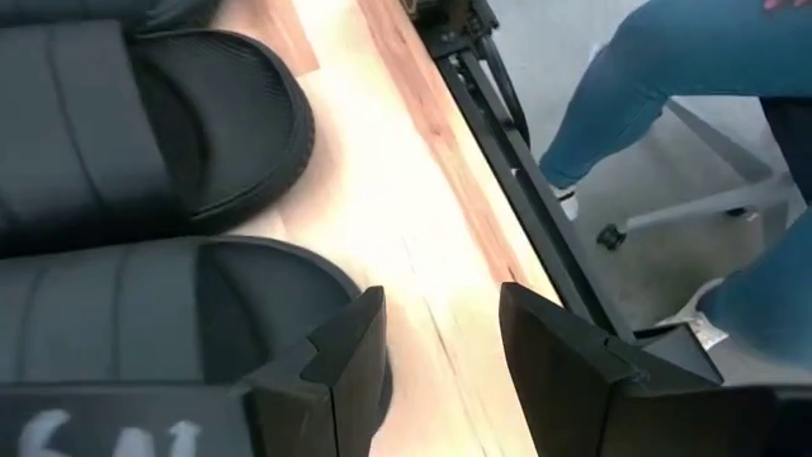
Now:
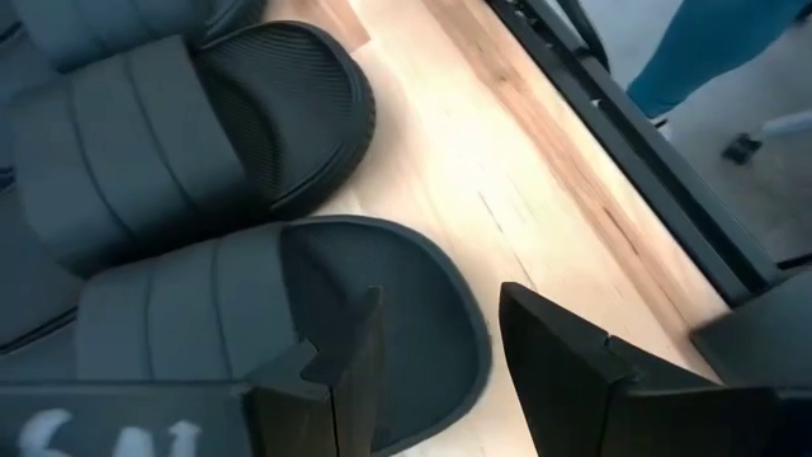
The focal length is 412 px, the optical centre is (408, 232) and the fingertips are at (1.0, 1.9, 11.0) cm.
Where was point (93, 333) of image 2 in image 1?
out of view
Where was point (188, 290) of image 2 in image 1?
[84, 296]
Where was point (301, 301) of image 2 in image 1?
[211, 322]
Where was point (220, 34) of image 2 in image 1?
[162, 28]
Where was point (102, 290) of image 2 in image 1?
out of view
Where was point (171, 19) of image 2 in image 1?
[110, 1]
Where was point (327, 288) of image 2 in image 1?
[239, 311]
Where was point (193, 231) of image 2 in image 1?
[96, 232]
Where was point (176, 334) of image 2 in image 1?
[62, 344]
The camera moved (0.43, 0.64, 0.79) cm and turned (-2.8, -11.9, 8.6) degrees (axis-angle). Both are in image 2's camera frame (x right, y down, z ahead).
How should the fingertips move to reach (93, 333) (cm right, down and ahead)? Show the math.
In image 1: out of view, so can't triangulate
Depth ≈ 12.7 cm
Right of the camera ≈ -9.9 cm
Down from the camera ≈ 3.1 cm
Offset = (right, down, depth) - fingertips = (-9.9, 3.1, 12.7) - (1.0, 1.9, 11.0) = (-10.9, 1.2, 1.7) cm
Between the fingers? no
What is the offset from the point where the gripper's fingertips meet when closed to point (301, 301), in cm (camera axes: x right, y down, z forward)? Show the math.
In image 1: (211, 322)
Lens distortion: small, but the point shifts too little to triangulate reliably
Depth ≈ 13.7 cm
Right of the camera = (x - centre x) · depth / focal length = (301 - 408) · 13.7 / 412 = -3.6 cm
Down from the camera = (y - centre y) · depth / focal length = (301 - 232) · 13.7 / 412 = 2.3 cm
Offset = (right, down, depth) - fingertips = (-3.6, 2.3, 13.7) - (1.0, 1.9, 11.0) = (-4.6, 0.4, 2.7) cm
Between the fingers? no
